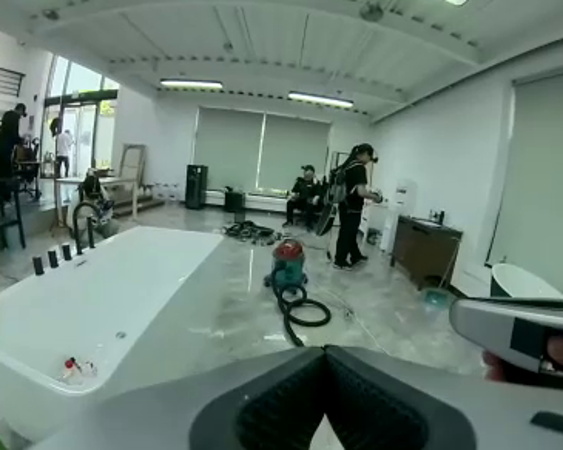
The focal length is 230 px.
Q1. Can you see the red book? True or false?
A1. false

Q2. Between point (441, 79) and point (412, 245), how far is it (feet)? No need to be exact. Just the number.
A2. 8

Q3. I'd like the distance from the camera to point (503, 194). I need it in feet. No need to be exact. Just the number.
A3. 6

